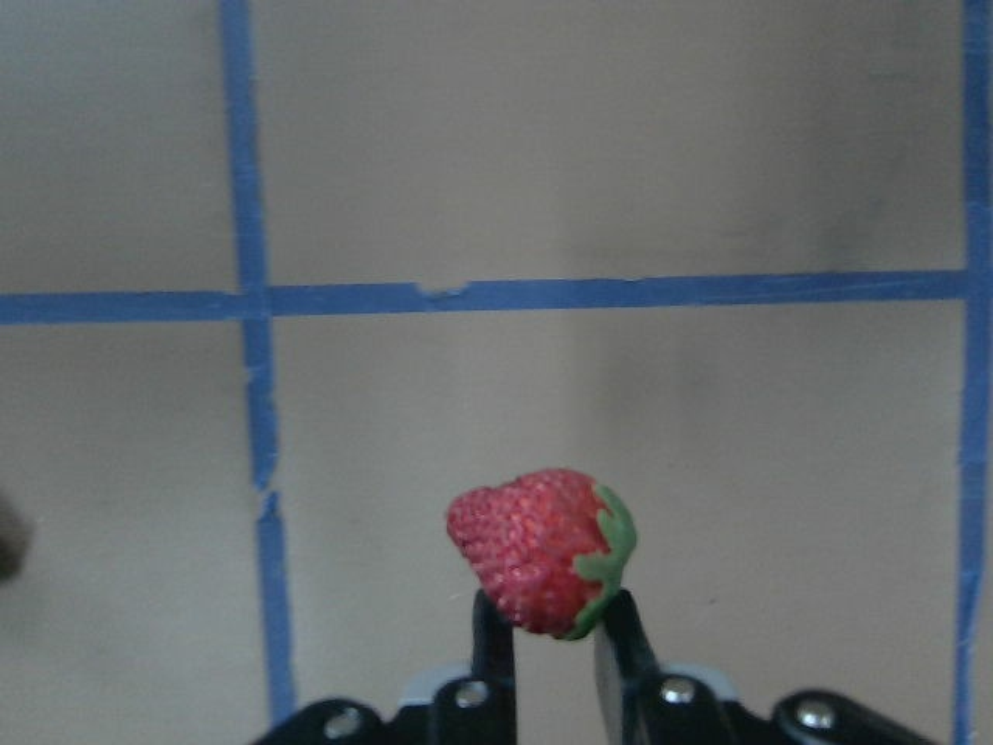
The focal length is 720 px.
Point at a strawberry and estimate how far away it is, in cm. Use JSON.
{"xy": [546, 539], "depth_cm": 14.0}
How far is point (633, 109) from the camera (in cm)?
23.6
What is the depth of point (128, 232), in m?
0.23
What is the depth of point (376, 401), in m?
0.24
